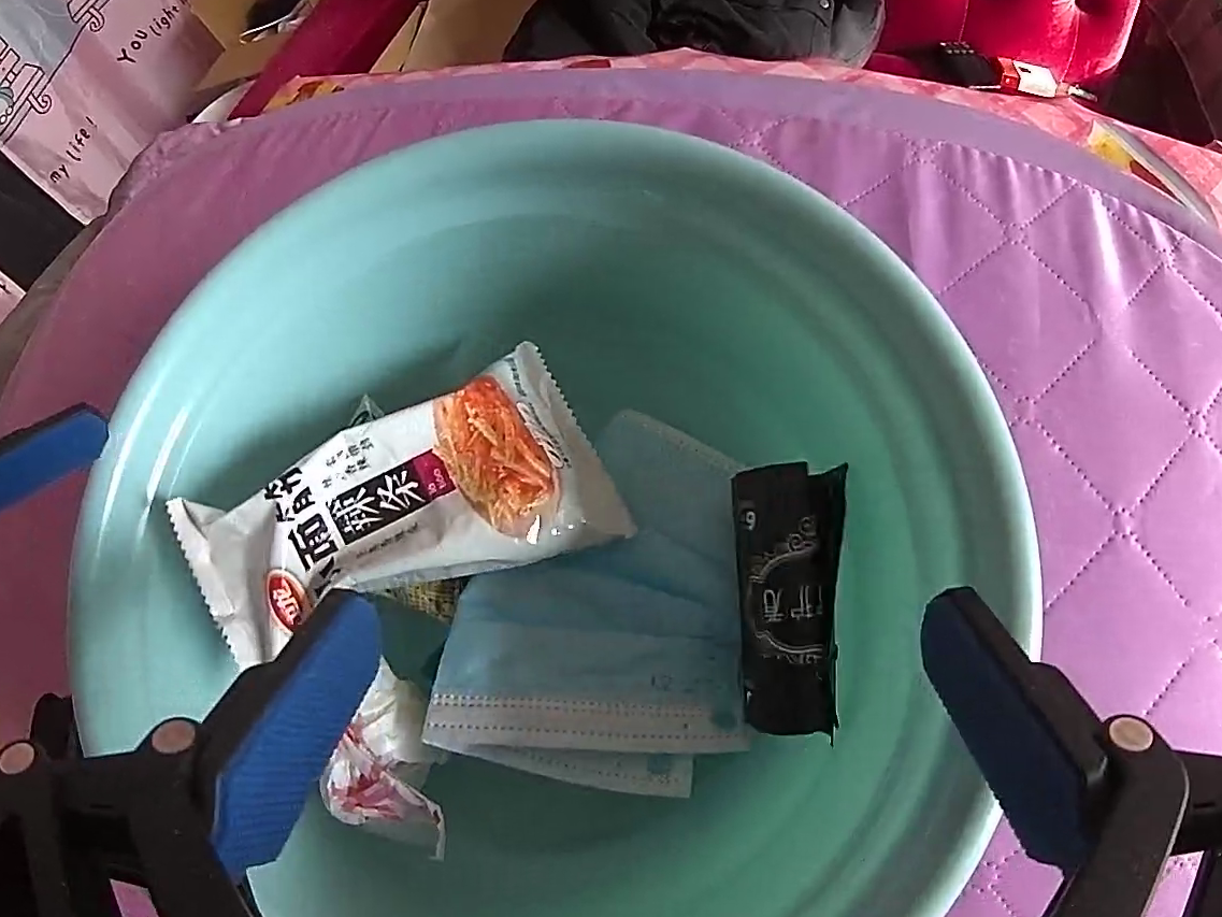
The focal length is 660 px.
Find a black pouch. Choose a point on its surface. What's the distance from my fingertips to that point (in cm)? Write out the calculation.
Where the fingertips would meet: at (661, 585), depth ≈ 12.9 cm
Black pouch: at (789, 518), depth ≈ 17.3 cm
Forward = object depth − fingertip depth = 17.3 − 12.9 = 4.4 cm
Right of the fingertips ≈ 3.5 cm
Down from the fingertips ≈ -0.6 cm
Straight-line distance = √(forward² + right² + down²) = √(4.4² + 3.5² + (-0.6)²) = 5.7 cm
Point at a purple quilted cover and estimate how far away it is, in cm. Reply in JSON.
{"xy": [1094, 266], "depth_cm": 24.3}
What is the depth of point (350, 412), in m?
0.232
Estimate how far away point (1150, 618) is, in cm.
18.0
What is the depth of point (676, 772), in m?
0.174
